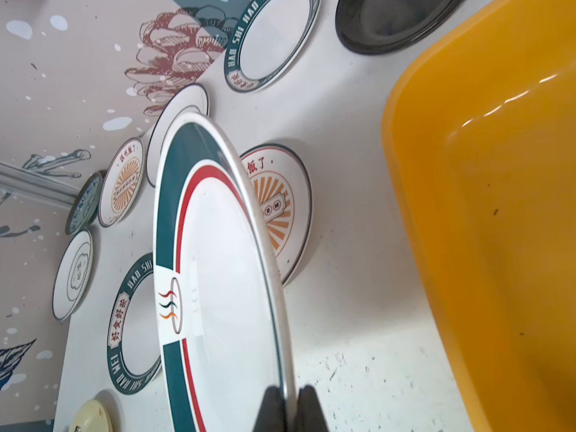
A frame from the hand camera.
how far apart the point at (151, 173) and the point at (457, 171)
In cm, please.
50.1 centimetres
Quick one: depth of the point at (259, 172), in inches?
15.8 inches
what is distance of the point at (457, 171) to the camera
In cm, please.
24.4 centimetres
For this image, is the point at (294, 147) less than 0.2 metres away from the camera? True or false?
False
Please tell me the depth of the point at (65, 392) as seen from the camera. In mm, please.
597 millimetres
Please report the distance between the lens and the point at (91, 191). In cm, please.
78.1 centimetres
